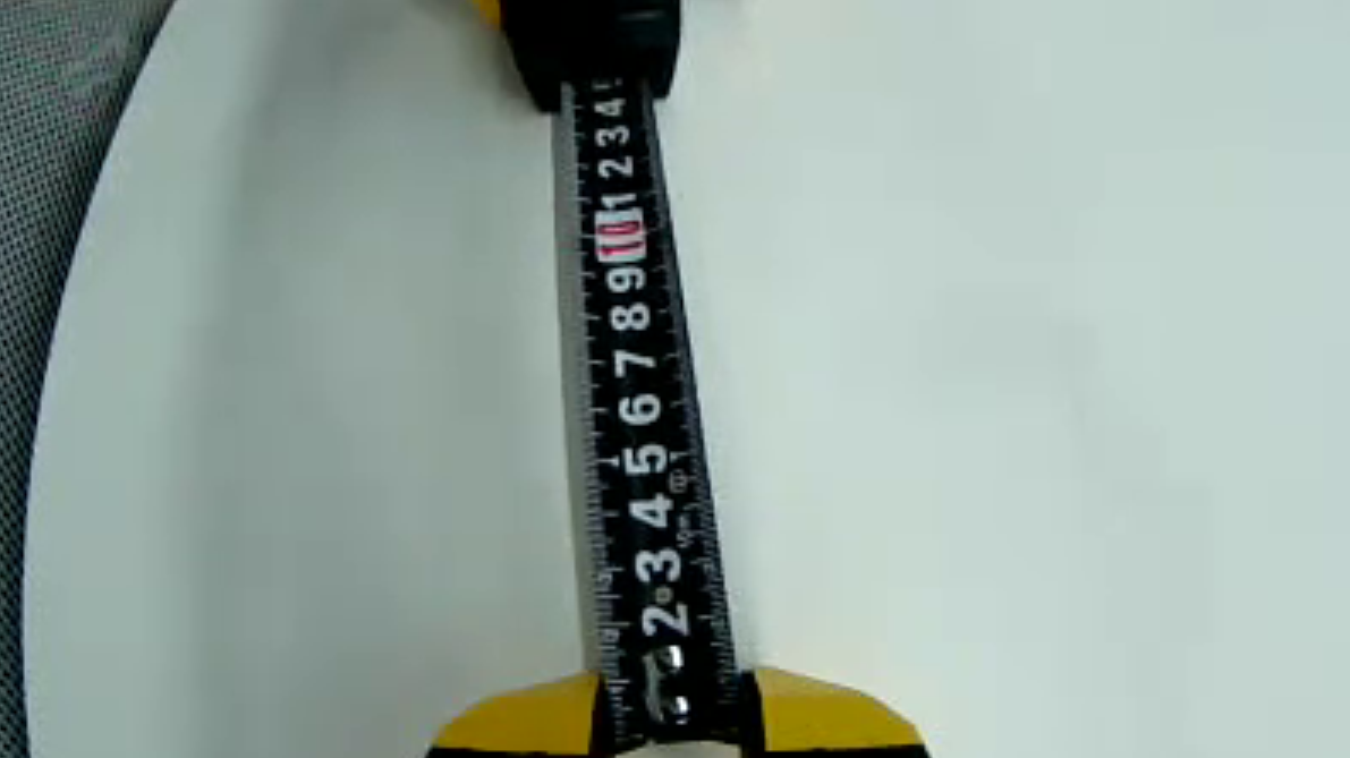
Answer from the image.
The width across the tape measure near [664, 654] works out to 24 millimetres.
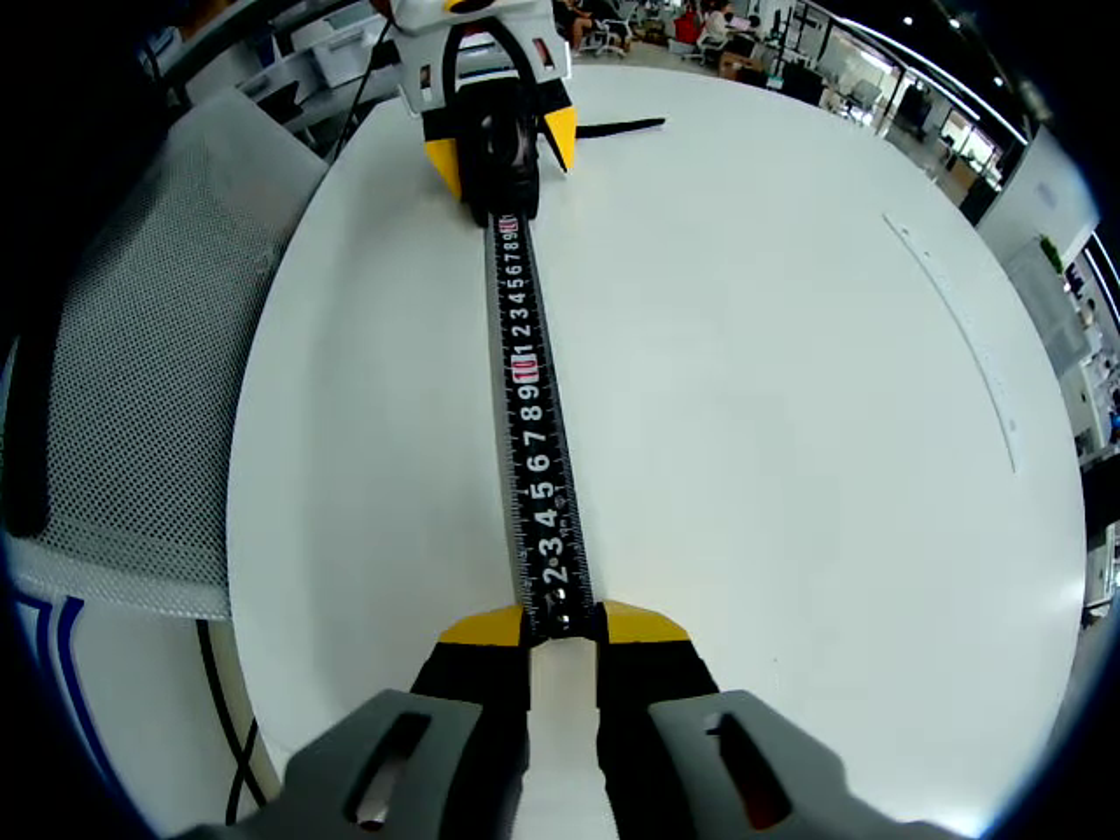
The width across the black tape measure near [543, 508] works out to 22 millimetres.
